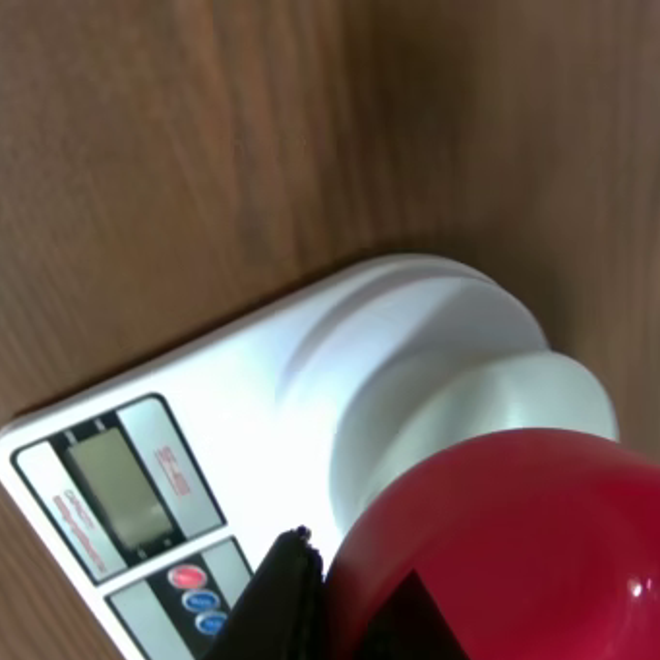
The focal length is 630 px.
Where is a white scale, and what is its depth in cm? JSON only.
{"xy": [244, 442], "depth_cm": 24.4}
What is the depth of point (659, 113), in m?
0.322
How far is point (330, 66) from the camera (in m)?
0.236
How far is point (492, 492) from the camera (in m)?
0.079
